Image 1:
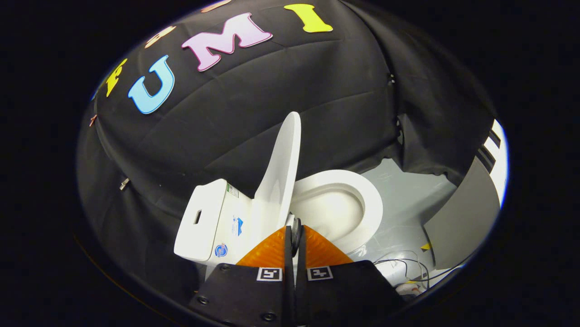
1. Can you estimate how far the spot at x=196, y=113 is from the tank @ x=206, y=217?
Approx. 527 mm.
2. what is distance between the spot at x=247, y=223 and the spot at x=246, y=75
Approx. 691 mm.
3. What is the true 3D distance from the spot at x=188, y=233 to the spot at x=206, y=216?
Approx. 103 mm.
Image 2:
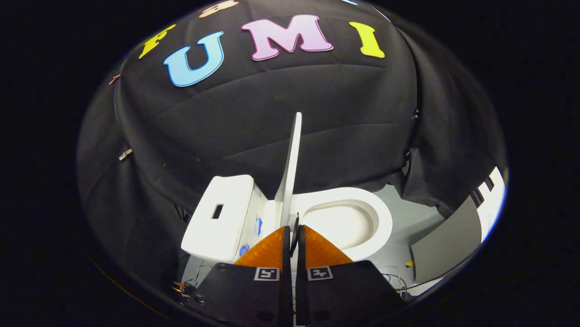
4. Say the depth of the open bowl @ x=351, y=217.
Approx. 589 mm.
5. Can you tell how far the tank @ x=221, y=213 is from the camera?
Approx. 397 mm.
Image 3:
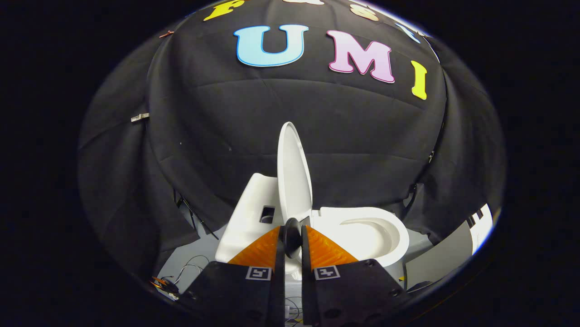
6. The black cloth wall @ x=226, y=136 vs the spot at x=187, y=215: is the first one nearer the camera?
Yep.
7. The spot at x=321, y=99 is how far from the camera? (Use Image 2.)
Approx. 607 mm.
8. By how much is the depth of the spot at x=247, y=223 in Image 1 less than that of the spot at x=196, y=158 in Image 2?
187 mm.
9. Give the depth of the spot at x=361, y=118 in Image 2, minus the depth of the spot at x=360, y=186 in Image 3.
-193 mm.
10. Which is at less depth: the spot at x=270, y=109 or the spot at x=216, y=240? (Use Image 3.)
The spot at x=270, y=109.
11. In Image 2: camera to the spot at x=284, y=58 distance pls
Approx. 458 mm.
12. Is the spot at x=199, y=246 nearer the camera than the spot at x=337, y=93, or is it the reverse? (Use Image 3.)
The spot at x=337, y=93.
